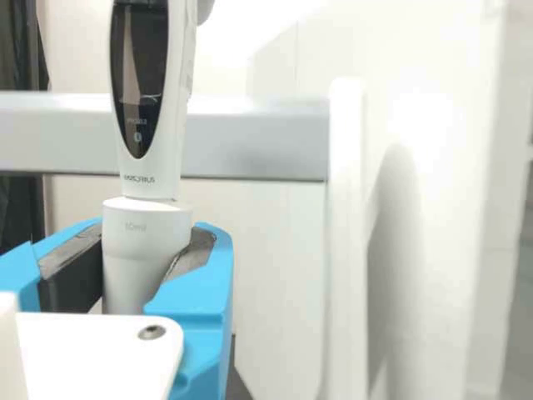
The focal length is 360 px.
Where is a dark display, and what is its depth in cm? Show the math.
Pixel: (139, 25)
Edges: (111, 76), (164, 80)
Size in the image = √((164 − 111)² + (80 − 76)²) = 53 px
Actual size ≈ 1.4 cm
Depth = focal length × actual size / size in the image = 360 × 1.4 / 53 = 9.5 cm
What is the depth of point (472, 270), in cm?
19.3
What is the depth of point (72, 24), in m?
1.015
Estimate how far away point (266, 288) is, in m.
0.420
